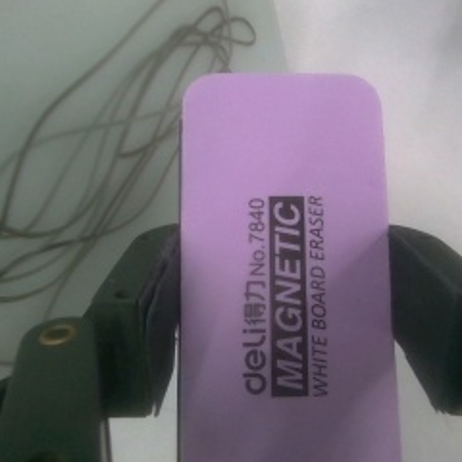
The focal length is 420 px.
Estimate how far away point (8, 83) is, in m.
0.11
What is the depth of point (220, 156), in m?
0.09
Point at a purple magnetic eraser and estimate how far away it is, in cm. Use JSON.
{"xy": [289, 399], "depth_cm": 8.1}
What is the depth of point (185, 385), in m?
0.08
